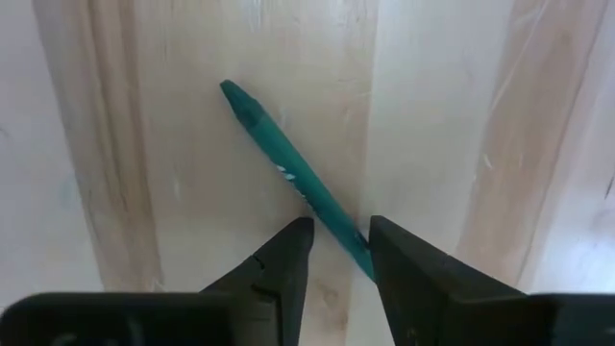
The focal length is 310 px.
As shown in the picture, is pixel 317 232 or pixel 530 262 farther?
pixel 530 262

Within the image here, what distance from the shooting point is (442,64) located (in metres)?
0.09

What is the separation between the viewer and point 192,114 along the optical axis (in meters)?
0.08

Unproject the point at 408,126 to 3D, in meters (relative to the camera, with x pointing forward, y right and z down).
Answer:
(0.096, 0.031, -0.015)

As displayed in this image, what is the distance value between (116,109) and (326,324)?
102 millimetres

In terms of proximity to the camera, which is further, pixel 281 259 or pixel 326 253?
pixel 326 253

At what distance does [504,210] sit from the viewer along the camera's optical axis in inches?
4.52

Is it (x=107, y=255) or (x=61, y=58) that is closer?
(x=61, y=58)

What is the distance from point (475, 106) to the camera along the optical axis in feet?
0.32

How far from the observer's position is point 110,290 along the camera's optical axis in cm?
10.0

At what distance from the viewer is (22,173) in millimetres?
82

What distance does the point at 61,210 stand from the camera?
0.09 metres

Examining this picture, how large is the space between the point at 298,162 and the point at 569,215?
0.366ft

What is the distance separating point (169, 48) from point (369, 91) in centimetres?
5.4

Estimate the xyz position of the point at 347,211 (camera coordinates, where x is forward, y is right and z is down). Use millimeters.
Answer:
(103, 13, 12)

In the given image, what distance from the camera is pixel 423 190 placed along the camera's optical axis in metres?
0.10

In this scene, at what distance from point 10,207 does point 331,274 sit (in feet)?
0.32
